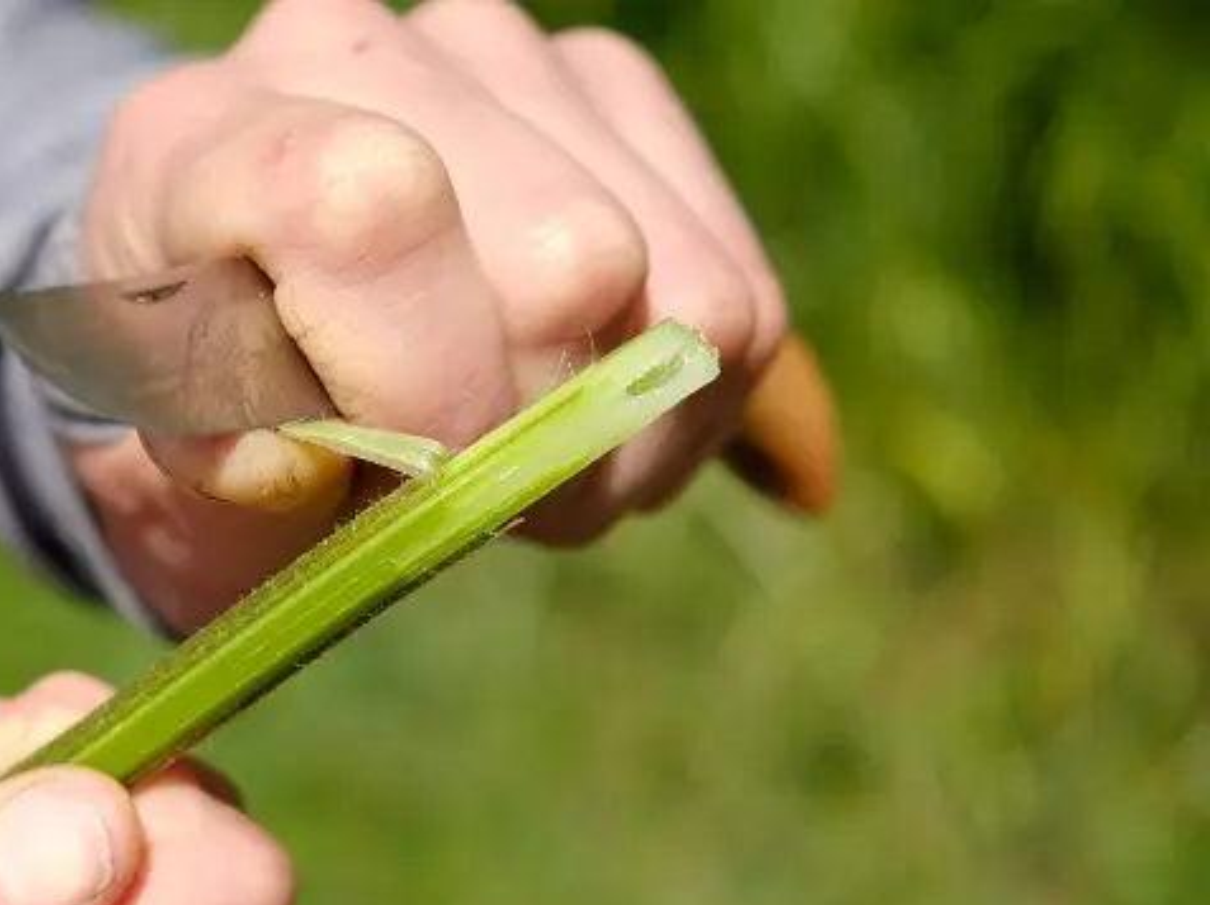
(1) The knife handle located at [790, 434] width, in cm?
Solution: Something like 2.2 cm.
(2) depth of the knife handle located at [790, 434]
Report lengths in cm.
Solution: Roughly 63.1 cm from the viewpoint.
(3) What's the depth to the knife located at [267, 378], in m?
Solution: The depth is 0.561 m.
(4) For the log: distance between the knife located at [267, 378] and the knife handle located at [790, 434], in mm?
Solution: Looks like 128 mm.
